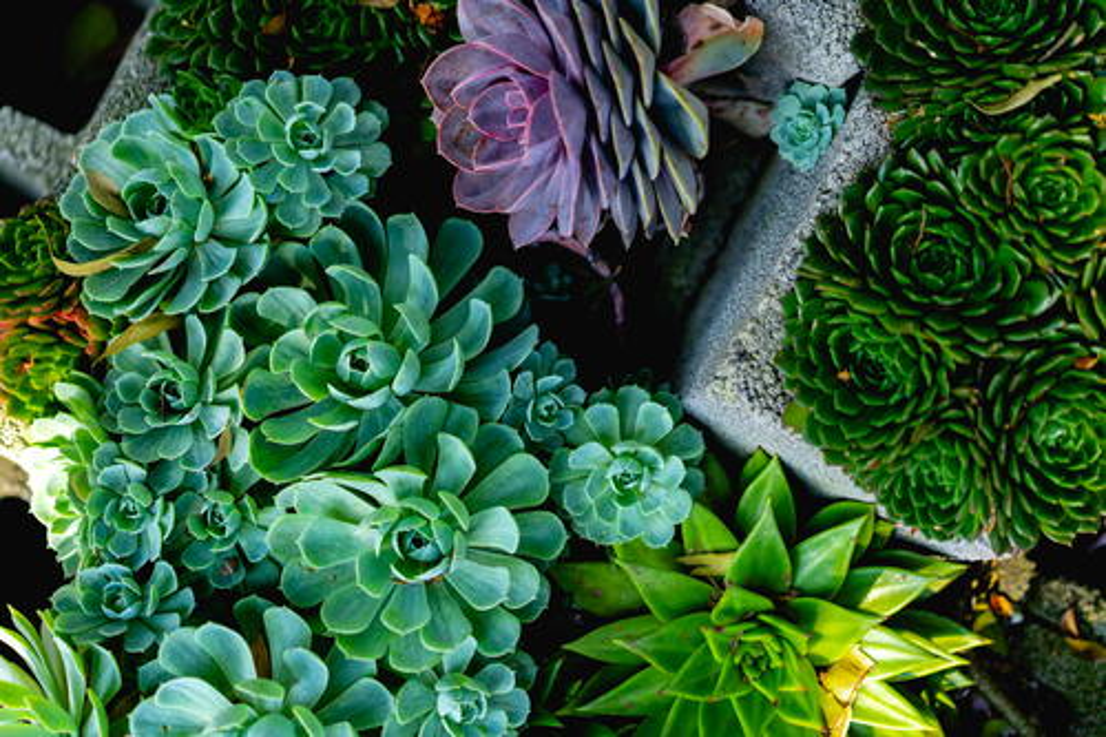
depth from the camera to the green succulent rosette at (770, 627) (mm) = 604
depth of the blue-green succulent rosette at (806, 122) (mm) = 627
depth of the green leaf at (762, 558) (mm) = 611
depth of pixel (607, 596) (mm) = 641
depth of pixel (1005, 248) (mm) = 551
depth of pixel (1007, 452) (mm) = 562
